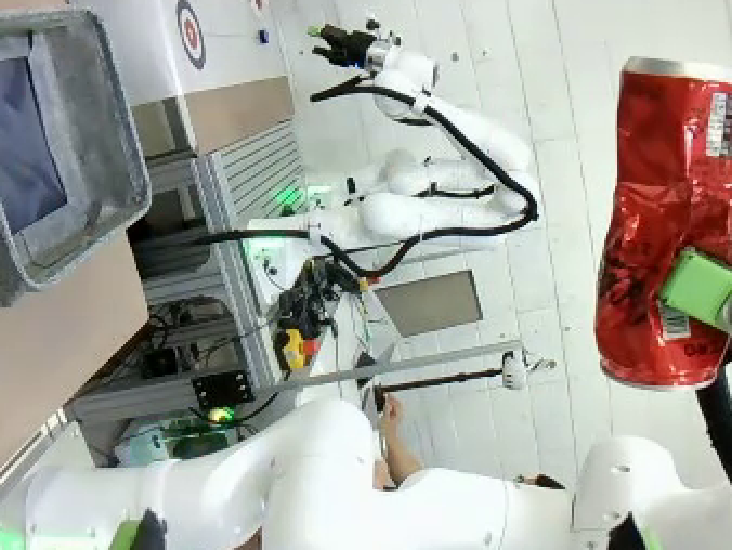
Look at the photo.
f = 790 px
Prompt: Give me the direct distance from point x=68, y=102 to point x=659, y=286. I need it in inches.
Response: 26.8

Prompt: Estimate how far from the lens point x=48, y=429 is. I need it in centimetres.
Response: 90.9

